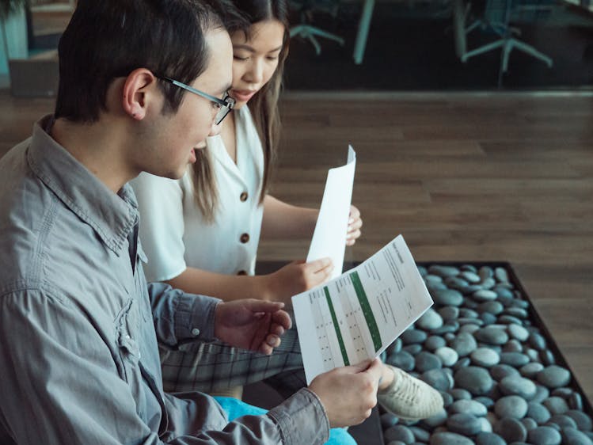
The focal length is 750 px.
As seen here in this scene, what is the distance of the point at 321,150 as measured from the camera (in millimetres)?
4129

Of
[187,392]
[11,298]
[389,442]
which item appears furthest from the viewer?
[389,442]

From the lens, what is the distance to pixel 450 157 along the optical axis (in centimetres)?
400

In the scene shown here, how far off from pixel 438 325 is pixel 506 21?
3.41 meters

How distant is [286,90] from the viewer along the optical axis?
17.5 ft

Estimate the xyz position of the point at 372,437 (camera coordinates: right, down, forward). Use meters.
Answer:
(0.18, 0.50, 1.72)

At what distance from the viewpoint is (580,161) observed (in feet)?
12.8

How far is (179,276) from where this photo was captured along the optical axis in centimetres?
158

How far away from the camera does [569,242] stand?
9.88ft

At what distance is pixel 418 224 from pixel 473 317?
79 cm

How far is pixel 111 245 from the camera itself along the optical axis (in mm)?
953

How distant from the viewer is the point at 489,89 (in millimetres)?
5325

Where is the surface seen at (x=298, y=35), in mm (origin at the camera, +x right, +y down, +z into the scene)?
(11, -1313, 5238)

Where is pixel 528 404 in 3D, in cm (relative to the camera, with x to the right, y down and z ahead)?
(64, 50, 207)

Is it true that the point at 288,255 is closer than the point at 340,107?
Yes

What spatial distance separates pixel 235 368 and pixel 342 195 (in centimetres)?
41

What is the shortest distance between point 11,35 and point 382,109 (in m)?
2.60

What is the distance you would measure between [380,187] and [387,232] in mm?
526

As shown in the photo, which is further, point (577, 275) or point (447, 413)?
point (577, 275)

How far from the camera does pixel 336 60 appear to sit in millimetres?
5383

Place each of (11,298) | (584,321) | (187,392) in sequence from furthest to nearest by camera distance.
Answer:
(584,321), (187,392), (11,298)

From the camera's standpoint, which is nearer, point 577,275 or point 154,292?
point 154,292

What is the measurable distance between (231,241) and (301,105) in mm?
3502
